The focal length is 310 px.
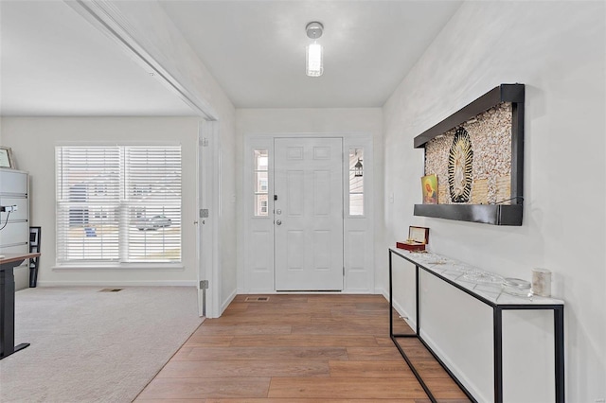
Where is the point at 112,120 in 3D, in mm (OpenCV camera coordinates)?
(-2801, -1189, 4512)

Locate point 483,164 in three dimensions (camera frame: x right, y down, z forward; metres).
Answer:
(1.01, -0.21, 1.71)

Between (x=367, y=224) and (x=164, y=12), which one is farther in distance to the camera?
(x=367, y=224)

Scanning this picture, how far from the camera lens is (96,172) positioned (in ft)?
15.0

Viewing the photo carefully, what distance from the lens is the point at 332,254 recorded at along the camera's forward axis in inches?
160

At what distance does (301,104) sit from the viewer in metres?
3.91

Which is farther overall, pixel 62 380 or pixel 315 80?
pixel 315 80

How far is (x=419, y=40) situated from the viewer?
2.41m

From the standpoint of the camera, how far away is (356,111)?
13.3 feet

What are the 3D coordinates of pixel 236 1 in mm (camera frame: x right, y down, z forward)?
(-424, -1271, 1950)

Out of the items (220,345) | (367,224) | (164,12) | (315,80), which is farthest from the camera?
(367,224)

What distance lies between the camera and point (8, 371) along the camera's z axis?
2.19m

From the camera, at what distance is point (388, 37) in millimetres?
2361

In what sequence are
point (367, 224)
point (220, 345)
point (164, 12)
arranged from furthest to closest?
point (367, 224), point (220, 345), point (164, 12)

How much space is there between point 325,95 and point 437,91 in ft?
4.88

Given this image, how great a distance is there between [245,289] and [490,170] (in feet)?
10.6

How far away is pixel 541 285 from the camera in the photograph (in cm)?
126

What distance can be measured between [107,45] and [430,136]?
2701 mm

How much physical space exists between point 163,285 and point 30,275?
75.3 inches

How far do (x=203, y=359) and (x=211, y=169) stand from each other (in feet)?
5.86

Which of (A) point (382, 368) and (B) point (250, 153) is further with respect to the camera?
(B) point (250, 153)

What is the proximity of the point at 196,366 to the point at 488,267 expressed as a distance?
6.79ft

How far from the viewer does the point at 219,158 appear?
3.28 meters
